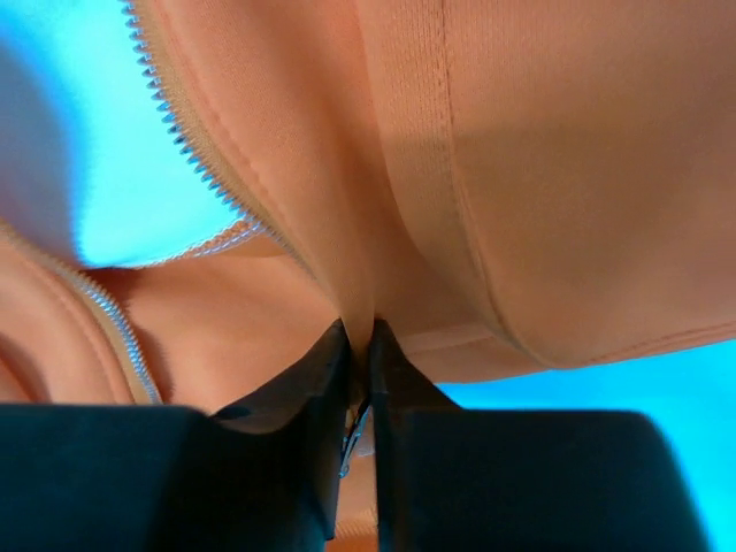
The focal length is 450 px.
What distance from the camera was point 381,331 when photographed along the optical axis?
12.7 centimetres

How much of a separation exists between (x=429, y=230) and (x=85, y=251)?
9.4cm

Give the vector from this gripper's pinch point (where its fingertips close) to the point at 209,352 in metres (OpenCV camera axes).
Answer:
(-0.051, 0.008, 0.003)

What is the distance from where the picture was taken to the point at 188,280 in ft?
0.45

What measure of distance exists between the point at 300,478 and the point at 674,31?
0.385 feet

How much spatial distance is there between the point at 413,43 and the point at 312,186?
0.04 metres

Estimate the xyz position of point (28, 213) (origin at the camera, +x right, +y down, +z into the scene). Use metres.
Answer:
(-0.091, -0.015, 0.116)

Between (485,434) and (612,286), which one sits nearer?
(485,434)

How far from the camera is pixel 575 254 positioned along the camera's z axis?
0.13 metres

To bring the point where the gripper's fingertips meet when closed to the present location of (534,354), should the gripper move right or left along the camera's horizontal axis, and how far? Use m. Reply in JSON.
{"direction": "right", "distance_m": 0.055}

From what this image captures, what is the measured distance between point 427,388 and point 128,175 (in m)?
0.09

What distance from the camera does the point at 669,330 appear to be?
0.448ft

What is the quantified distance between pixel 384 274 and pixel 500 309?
0.04m

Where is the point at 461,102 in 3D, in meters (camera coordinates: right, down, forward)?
(0.019, -0.040, 0.105)

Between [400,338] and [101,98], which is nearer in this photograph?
[101,98]

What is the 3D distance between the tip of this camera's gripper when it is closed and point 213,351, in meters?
0.05

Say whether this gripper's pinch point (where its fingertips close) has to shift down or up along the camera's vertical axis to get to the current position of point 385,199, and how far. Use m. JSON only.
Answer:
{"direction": "up", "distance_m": 0.039}

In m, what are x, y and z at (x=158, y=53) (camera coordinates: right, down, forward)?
(-0.047, -0.046, 0.095)

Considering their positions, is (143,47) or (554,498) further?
(143,47)

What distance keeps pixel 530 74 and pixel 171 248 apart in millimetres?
100

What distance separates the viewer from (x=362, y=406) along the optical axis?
0.13 metres

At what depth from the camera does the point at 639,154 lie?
0.363ft

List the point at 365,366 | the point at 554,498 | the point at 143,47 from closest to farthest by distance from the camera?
the point at 554,498 → the point at 143,47 → the point at 365,366

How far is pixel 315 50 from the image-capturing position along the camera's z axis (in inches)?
3.90

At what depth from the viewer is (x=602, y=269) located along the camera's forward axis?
128 millimetres

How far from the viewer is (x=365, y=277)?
128 millimetres

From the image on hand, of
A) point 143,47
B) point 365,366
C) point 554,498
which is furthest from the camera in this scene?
point 365,366
